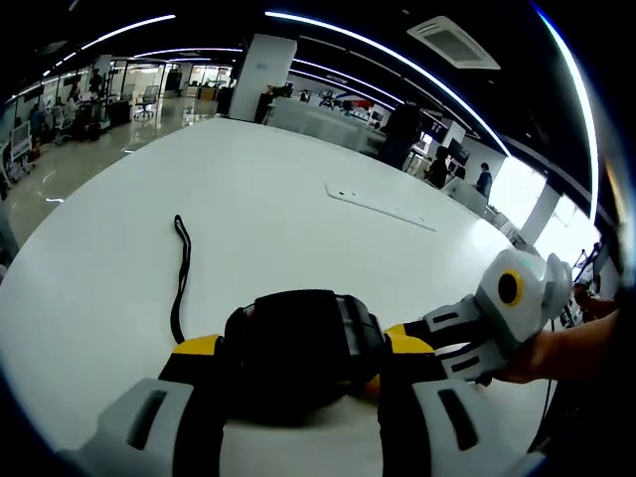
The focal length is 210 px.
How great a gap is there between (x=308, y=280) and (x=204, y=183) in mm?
224

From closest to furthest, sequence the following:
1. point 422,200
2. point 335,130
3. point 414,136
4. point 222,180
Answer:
1. point 222,180
2. point 422,200
3. point 335,130
4. point 414,136

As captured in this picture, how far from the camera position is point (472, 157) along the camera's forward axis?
4719mm

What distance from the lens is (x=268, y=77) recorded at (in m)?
3.540

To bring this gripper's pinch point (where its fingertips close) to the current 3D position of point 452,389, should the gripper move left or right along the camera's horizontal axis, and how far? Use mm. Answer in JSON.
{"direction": "right", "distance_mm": 50}

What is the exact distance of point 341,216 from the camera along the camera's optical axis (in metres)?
0.337

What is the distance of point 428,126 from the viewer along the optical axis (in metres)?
2.684

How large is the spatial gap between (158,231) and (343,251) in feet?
0.734

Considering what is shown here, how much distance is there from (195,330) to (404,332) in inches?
6.56

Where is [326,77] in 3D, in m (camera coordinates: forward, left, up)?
(4.700, -0.452, 4.860)

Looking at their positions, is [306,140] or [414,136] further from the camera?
[414,136]

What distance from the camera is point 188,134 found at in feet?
1.520

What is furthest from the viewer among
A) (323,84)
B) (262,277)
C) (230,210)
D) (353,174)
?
(323,84)

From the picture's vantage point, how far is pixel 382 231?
1.138 feet

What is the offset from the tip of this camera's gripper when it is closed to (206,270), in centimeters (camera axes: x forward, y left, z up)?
(5.9, 9.9, 3.3)

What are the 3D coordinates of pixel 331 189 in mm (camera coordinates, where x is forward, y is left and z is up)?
(411, -41, 108)

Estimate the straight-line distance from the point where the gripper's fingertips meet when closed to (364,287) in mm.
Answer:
123

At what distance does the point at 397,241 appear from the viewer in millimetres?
335

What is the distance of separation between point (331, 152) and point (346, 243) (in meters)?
0.554

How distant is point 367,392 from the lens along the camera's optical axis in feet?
0.431

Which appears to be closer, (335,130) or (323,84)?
(335,130)

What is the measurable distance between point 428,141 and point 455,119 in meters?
3.332

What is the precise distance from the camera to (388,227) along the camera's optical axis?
0.370 metres

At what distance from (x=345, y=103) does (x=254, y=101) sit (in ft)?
9.060

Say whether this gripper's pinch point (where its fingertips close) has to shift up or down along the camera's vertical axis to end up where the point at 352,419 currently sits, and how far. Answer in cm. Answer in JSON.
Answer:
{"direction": "down", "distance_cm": 7.1}

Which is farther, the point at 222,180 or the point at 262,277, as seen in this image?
the point at 222,180

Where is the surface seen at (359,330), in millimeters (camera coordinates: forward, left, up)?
(82, -21, -37)
